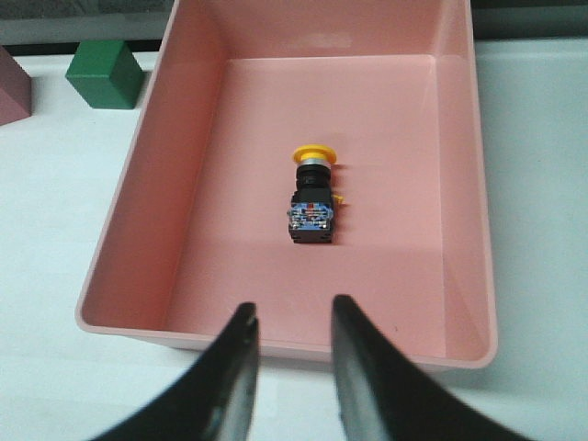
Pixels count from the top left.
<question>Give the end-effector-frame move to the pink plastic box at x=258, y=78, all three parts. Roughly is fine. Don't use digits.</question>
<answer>left: thirty-nine millimetres, up: thirty-four millimetres, forward: three hundred eighty-six millimetres</answer>
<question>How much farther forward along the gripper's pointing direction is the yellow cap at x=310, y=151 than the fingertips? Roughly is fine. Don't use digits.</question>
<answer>two hundred seventy-one millimetres</answer>
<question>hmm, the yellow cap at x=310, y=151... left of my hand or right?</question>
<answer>right</answer>
